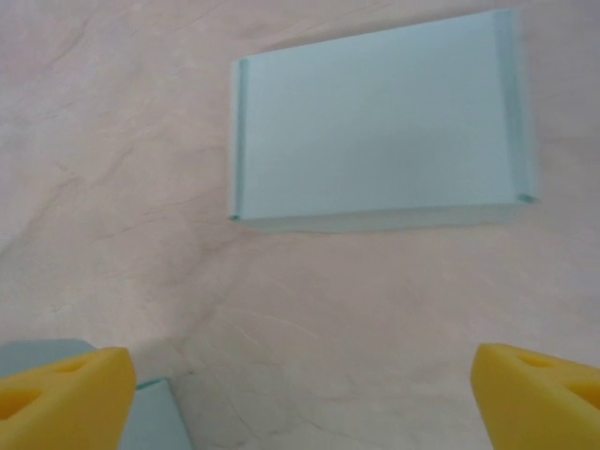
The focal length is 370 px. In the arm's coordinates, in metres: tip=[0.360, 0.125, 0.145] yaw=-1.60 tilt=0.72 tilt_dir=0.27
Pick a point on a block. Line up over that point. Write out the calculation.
Block: pixel (397, 128)
Spot straight below the gripper: (358, 333)
Gap right in the picture ≈ 0.029 m
Gap up in the picture ≈ 0.104 m
Picture right, in the arm's axes = (cos(yaw), sin(yaw)) = (cos(-1.60), sin(-1.60)) = (-0.029, -1.000)
Picture up, in the arm's axes = (-sin(yaw), cos(yaw)) = (1.000, -0.029)
Move = gap right × picture right + gap up × picture up = 0.029 × (-0.029, -1.000) + 0.104 × (1.000, -0.029) = (0.103, -0.032) m
Target = tip + move = (0.360, 0.125) + (0.103, -0.032) = (0.463, 0.093) m
Length of the move = √(0.103² + (-0.032)²) = 0.108 m
Already lined up (within 0.02 m)? 0.108 ≥ 0.02, so no
